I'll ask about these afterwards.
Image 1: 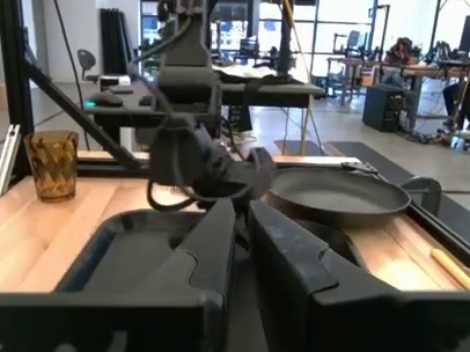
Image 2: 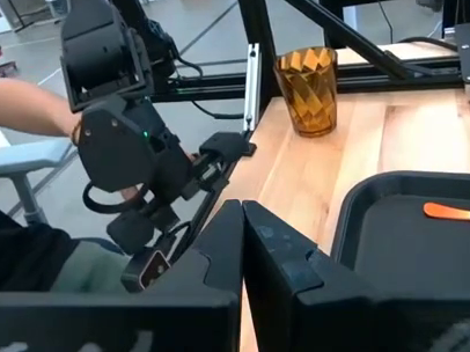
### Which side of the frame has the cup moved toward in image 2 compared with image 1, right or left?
right

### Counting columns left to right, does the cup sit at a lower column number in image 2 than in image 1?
no

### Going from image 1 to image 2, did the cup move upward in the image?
yes

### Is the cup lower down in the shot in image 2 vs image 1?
no

